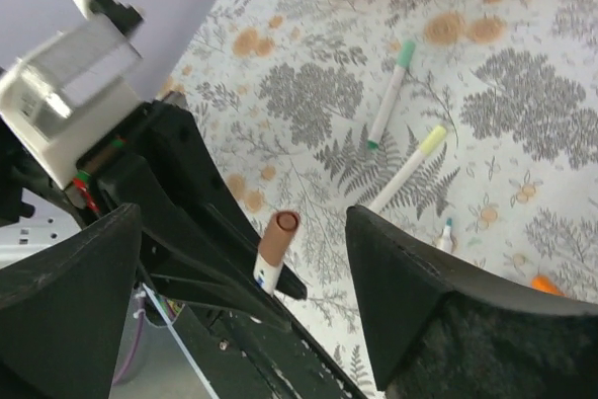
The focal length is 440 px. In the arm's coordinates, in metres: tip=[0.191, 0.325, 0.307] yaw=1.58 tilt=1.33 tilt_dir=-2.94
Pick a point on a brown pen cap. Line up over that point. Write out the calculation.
Brown pen cap: at (283, 224)
Spot straight below the gripper: (467, 287)
Error right in the picture ~ -0.009 m
Error up in the picture ~ 0.004 m
Picture right, in the arm's axes = (cos(yaw), sin(yaw)) = (cos(1.58), sin(1.58)) = (-0.009, 1.000)
Picture up, in the arm's axes = (-sin(yaw), cos(yaw)) = (-1.000, -0.009)
Move = error right * picture right + error up * picture up = -0.009 * (-0.009, 1.000) + 0.004 * (-1.000, -0.009) = (-0.004, -0.009) m
Target = tip + move = (0.191, 0.325) + (-0.004, -0.009) = (0.187, 0.316) m
Length of the move = sqrt((-0.004)**2 + (-0.009)**2) = 0.010 m
Lined up already (within 0.02 m)? 0.010 < 0.02, so yes
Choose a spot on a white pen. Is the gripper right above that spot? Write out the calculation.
White pen: at (406, 54)
Spot straight below the gripper: (467, 287)
Error right in the picture ~ -0.019 m
Error up in the picture ~ 0.240 m
Picture right, in the arm's axes = (cos(yaw), sin(yaw)) = (cos(1.58), sin(1.58)) = (-0.009, 1.000)
Picture up, in the arm's axes = (-sin(yaw), cos(yaw)) = (-1.000, -0.009)
Move = error right * picture right + error up * picture up = -0.019 * (-0.009, 1.000) + 0.240 * (-1.000, -0.009) = (-0.240, -0.021) m
Target = tip + move = (0.191, 0.325) + (-0.240, -0.021) = (-0.049, 0.304) m
Length of the move = sqrt((-0.240)**2 + (-0.021)**2) = 0.241 m
Lined up (within 0.02 m)? 0.241 >= 0.02, so no
